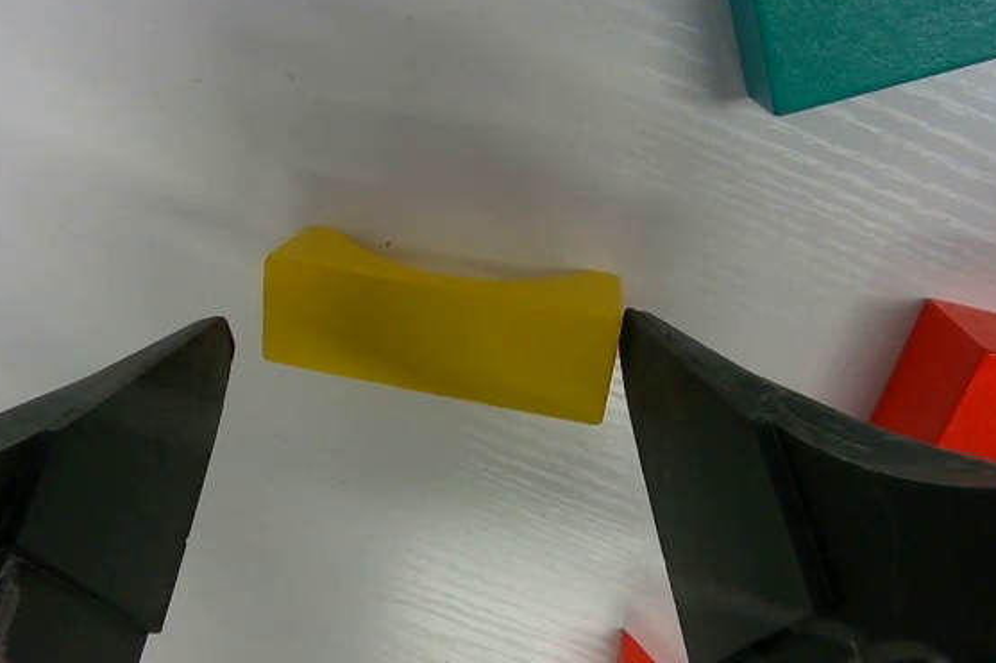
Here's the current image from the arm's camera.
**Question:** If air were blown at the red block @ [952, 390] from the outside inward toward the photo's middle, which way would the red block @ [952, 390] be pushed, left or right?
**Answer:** left

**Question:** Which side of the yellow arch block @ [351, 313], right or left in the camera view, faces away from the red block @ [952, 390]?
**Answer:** left

